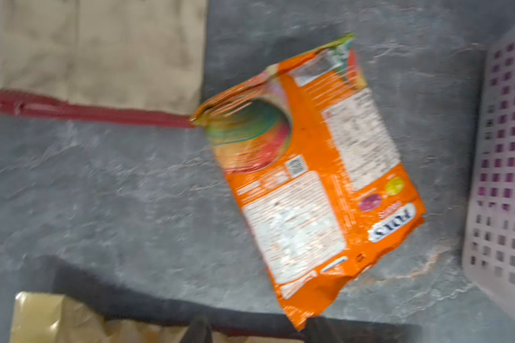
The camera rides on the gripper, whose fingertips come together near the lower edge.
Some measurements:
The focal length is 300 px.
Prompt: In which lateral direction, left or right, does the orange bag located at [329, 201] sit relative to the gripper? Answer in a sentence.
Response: With the gripper as reference, the orange bag located at [329, 201] sits to the right.

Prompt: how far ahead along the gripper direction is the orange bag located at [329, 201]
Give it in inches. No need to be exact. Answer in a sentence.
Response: Looking down the gripper's axis, the fingertips are behind the orange bag located at [329, 201] by 5 in.

